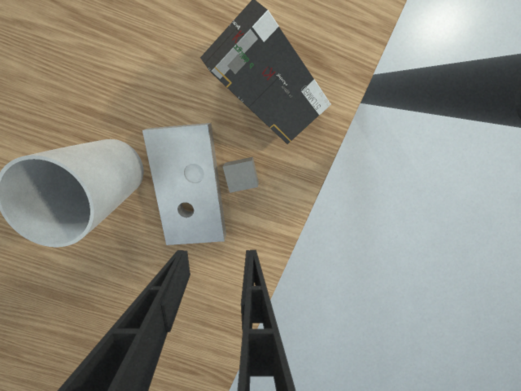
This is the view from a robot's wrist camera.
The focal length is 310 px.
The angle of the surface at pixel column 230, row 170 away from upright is 89°.
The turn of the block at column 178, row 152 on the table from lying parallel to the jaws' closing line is 86°.
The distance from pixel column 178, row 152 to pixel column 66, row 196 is 139 mm.
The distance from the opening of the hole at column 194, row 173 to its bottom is 5 mm.
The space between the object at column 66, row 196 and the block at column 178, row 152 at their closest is 16 mm.
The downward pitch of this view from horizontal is 71°.
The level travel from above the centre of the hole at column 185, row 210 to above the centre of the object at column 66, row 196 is 109 mm.
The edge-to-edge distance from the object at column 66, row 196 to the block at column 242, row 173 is 108 mm.
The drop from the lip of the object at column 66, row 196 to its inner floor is 130 mm.
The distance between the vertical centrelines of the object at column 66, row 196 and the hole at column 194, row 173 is 111 mm.
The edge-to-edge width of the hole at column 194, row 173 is 26 mm.
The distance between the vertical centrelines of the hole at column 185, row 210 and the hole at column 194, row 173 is 51 mm.
